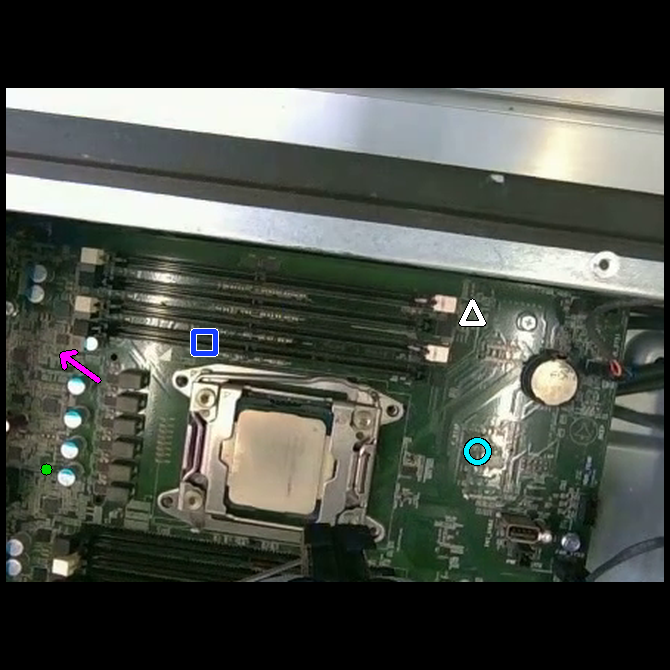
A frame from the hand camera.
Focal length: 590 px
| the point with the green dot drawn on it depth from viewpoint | 26.2cm |
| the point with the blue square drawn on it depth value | 25.9cm |
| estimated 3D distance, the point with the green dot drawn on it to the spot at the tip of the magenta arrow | 5.4cm |
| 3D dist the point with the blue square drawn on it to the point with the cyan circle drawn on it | 13.2cm |
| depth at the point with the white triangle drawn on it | 26.3cm |
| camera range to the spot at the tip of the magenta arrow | 25.8cm |
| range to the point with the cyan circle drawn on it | 26.8cm |
